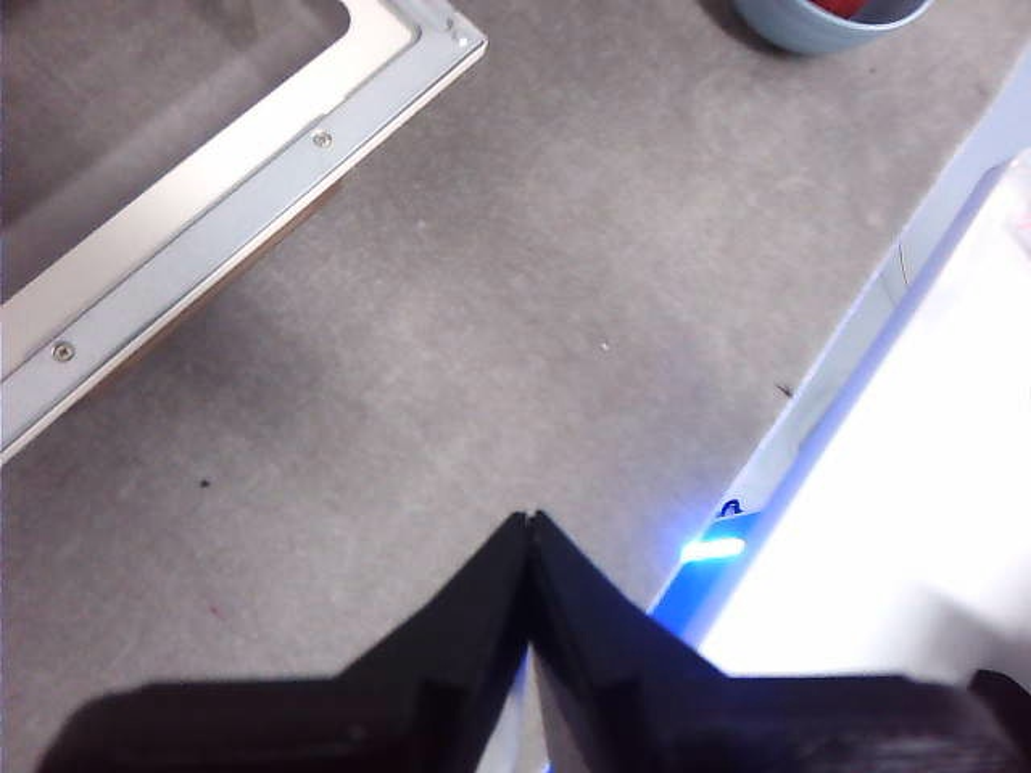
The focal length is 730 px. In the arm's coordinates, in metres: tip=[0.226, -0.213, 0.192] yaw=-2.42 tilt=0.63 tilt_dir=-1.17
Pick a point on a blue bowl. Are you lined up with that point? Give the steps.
Blue bowl: pixel (796, 24)
Where the gripper would land, going straight down: (428, 553)
Offset right in the picture ≈ 0.181 m
Offset up in the picture ≈ 0.268 m
Picture right, in the arm's axes = (cos(yaw), sin(yaw)) = (cos(-2.42), sin(-2.42)) = (-0.751, -0.661)
Picture up, in the arm's axes = (-sin(yaw), cos(yaw)) = (0.661, -0.751)
Move = offset right × picture right + offset up × picture up = 0.181 × (-0.751, -0.661) + 0.268 × (0.661, -0.751) = (0.041, -0.321) m
New position = tip + move = (0.226, -0.213) + (0.041, -0.321) = (0.267, -0.534) m
Distance to move = √(0.041² + (-0.321)²) = 0.324 m
Lined up (within 0.02 m)? 0.324 ≥ 0.02, so no
